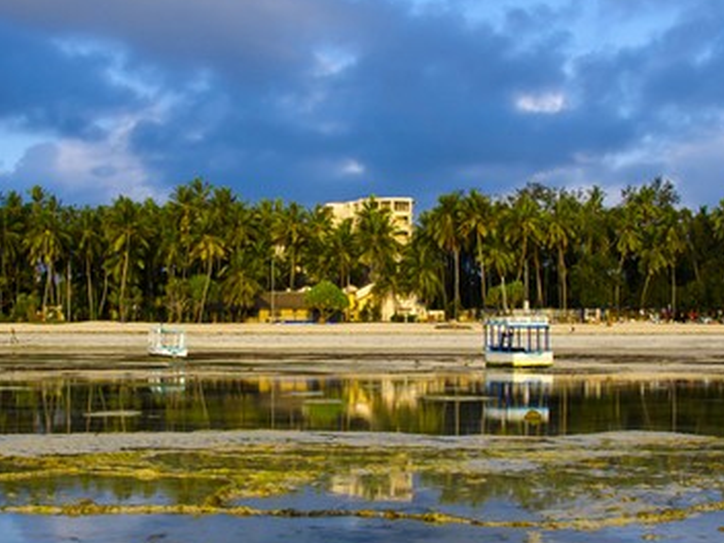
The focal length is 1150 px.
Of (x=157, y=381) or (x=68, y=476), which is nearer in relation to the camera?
(x=68, y=476)

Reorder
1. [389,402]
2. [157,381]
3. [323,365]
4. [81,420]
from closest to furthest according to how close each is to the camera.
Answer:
[81,420], [389,402], [157,381], [323,365]

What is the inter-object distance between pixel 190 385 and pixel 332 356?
2447cm

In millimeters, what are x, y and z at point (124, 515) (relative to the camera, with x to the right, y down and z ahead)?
(-3382, 3476, 16129)

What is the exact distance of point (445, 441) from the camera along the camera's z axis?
25766mm

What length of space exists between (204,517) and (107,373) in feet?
119

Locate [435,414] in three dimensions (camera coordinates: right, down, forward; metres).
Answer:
(2.03, 4.01, 32.39)

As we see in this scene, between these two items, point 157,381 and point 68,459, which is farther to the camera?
point 157,381

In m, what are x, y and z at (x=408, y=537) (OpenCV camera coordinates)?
(0.59, 3.45, 14.93)

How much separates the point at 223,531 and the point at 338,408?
62.4ft

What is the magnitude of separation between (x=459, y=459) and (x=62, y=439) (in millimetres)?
9089

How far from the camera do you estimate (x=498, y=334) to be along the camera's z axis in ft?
201

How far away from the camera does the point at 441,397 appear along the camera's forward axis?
38.3 meters

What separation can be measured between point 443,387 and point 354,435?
1663cm

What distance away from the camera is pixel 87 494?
17812 mm

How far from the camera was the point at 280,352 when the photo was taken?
73948 millimetres

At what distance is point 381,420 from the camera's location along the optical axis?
1199 inches

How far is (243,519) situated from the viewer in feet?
52.5

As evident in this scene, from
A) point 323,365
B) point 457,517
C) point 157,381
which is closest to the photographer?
point 457,517

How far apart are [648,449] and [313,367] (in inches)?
1309

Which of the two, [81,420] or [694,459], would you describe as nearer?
[694,459]

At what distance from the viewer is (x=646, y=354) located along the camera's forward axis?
73.2 metres

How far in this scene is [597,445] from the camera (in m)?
25.5
